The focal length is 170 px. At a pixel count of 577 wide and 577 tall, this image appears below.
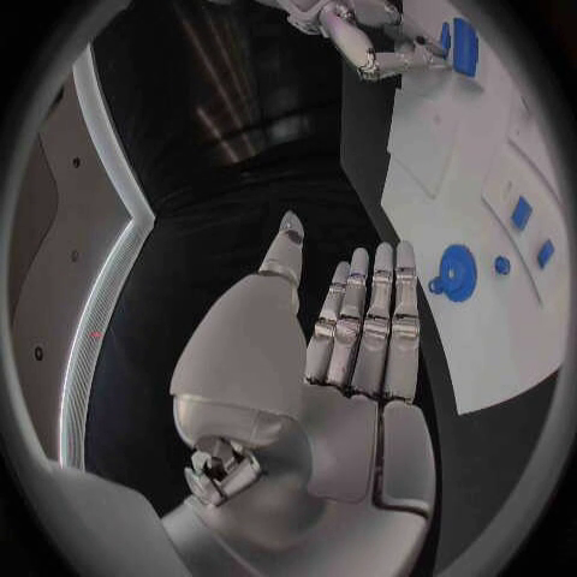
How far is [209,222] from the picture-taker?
4.099 feet

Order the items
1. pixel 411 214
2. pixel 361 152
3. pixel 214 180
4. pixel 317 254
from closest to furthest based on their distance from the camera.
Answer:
pixel 411 214 < pixel 361 152 < pixel 317 254 < pixel 214 180

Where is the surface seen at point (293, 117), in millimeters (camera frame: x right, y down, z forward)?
(21, -976, 914)

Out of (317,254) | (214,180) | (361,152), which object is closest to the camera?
(361,152)

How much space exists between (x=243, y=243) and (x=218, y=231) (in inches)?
11.46

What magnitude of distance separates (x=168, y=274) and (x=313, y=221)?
1.169 metres

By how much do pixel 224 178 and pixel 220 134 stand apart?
34.5 centimetres

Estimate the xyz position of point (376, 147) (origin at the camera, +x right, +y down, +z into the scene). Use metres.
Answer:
(0.201, -0.267, 0.297)

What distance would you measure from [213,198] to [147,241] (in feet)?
3.054

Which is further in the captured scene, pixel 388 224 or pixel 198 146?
pixel 198 146

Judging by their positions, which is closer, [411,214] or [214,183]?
[411,214]

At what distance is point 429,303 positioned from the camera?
0.219 m

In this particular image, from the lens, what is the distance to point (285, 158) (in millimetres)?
1163

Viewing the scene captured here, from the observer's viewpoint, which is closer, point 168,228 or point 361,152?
point 361,152

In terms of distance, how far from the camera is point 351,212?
1.014 meters

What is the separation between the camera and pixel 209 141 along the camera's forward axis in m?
1.047

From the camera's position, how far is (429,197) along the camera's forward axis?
0.183 m

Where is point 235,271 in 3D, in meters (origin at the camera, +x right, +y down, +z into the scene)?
(-0.353, -0.095, 0.994)

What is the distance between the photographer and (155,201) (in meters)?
1.442

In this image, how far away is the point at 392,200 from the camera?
0.952 ft

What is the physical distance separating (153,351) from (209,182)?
1.267m

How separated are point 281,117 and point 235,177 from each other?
604mm

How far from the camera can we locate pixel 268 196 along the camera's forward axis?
123.5 cm
